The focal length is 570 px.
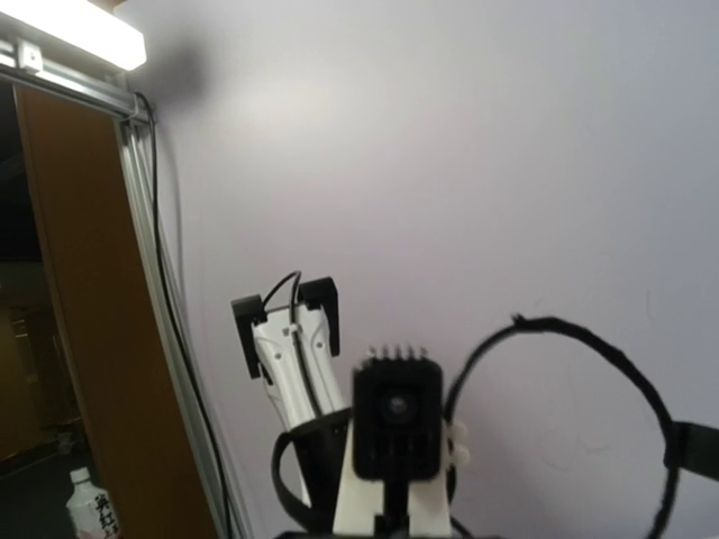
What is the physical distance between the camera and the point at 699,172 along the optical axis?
2.054ft

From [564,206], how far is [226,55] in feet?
1.653

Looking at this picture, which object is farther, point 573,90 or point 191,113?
point 191,113

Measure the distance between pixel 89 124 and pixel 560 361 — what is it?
130.7 cm

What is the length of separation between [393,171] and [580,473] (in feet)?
1.480

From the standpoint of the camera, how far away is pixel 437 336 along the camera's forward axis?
713 mm

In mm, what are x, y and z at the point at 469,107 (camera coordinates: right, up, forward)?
(144, 204, 696)

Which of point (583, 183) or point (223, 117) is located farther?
point (223, 117)

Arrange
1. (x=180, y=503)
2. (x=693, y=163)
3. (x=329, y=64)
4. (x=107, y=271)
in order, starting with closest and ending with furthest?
(x=693, y=163), (x=329, y=64), (x=180, y=503), (x=107, y=271)

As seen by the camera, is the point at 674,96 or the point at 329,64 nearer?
the point at 674,96

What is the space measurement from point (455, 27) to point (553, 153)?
20.4 centimetres

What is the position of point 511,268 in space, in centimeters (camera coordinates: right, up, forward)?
(19.3, 0.1, 68.8)

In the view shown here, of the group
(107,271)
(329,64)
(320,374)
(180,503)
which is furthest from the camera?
(107,271)

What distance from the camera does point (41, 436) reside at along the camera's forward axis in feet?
15.464

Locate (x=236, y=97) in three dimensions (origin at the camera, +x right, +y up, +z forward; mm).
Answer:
(-164, 241, 774)

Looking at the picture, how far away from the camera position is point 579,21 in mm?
656

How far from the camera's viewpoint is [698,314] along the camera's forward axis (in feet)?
2.075

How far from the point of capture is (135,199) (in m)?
0.806

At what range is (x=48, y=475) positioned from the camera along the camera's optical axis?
428.5 cm

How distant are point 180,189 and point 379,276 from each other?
31.4cm

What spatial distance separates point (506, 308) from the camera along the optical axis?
0.691 meters

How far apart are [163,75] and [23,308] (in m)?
4.856

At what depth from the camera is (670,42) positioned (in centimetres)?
62.8
